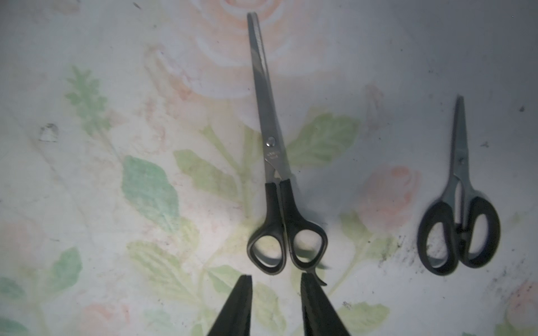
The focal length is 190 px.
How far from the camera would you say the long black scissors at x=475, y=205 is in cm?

13.5

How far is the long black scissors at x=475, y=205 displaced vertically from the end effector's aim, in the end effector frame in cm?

up: 0.8

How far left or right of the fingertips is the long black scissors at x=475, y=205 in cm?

right: 14.6

